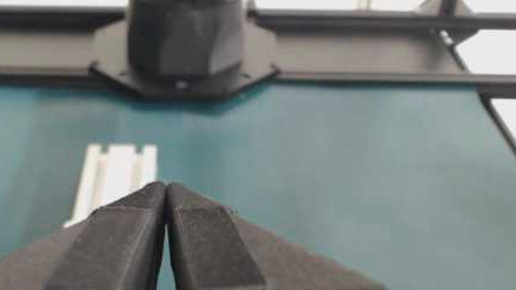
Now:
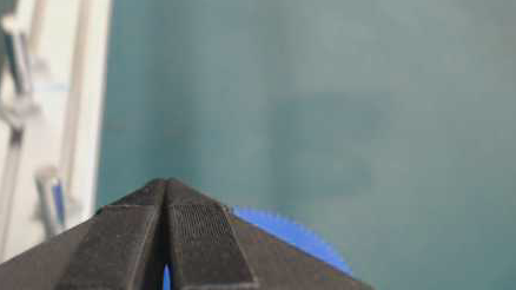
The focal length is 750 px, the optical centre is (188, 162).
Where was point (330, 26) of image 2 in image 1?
[347, 228]
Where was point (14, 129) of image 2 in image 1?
out of view
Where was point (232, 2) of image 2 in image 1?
[259, 210]
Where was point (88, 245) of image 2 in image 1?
on the gripper
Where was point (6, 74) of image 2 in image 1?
hidden
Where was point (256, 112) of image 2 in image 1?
out of view
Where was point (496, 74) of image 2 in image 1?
[500, 268]
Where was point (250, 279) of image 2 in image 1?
on the gripper
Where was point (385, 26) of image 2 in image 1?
[396, 228]
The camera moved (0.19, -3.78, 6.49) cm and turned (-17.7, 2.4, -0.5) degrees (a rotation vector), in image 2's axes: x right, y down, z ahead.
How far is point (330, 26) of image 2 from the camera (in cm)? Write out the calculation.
Same point in image 1: (347, 228)
Lens distortion: small
With the camera's turn undone = (347, 228) rotated by (17.7, -2.4, 0.5) degrees = (318, -5)
Disparity in y = -5 − 26 = -31 px
Pixels from centre = -5 − 162 = -167 px
Depth = (focal length × move down − pixels from centre × move ahead) / disparity = (750 × (-3.78) − (-167) × 6.49) / (-31) = (-2835 − (-1083.83)) / (-31) = -1751.17 / (-31) = 56.5 cm
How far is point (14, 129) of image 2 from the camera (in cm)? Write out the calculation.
Same point in image 1: out of view, so can't triangulate
Depth by eye ≈ 46.0 cm
